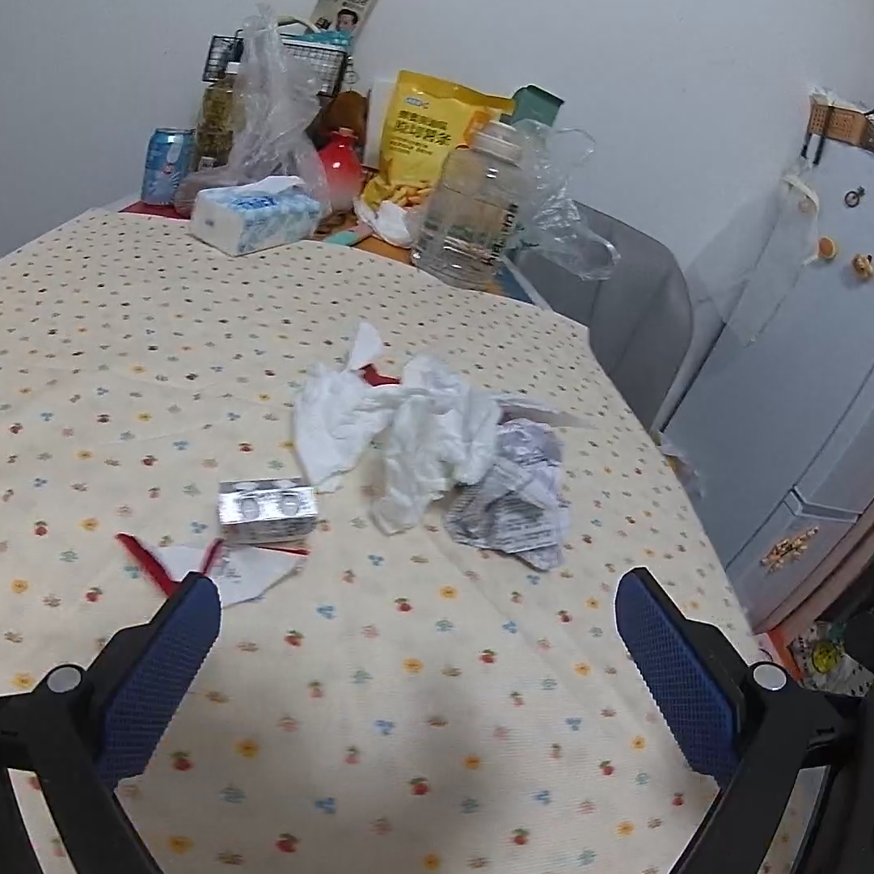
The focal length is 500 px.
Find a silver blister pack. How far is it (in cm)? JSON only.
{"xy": [266, 511], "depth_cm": 20.8}
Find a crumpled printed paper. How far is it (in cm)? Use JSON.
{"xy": [512, 508], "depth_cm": 26.0}
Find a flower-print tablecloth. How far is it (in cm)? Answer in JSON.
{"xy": [12, 420], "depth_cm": 22.1}
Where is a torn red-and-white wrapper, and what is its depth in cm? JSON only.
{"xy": [222, 569], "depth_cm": 20.5}
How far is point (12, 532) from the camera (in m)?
0.173
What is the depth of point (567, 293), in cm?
102.5
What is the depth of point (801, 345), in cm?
93.3
